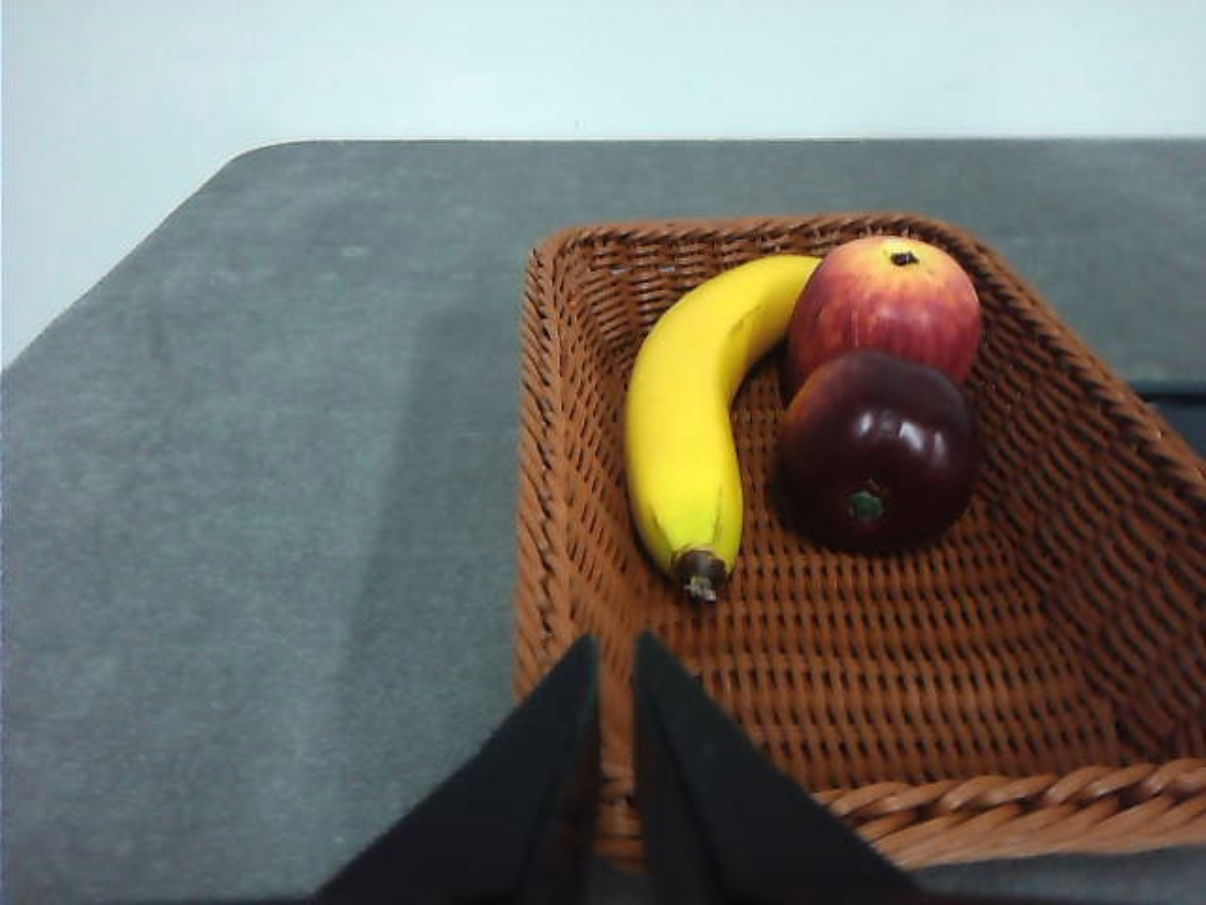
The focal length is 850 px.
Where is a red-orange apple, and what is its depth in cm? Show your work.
Location: (886, 304)
Endpoints: (794, 313), (980, 307)
Size in pixels = √((980 − 794)² + (313 − 307)²) = 186 px
Actual size ≈ 6.6 cm
Depth = focal length × actual size ÷ size in pixels = 850 × 6.6 ÷ 186 = 30.2 cm
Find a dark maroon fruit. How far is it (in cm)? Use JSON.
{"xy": [877, 455], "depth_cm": 26.1}
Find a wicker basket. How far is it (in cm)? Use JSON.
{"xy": [943, 756], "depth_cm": 22.8}
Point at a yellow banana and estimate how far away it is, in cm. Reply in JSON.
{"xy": [688, 404], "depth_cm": 29.1}
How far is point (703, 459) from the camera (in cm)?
26.9
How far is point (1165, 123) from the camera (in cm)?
68.8
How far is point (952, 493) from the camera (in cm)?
26.3
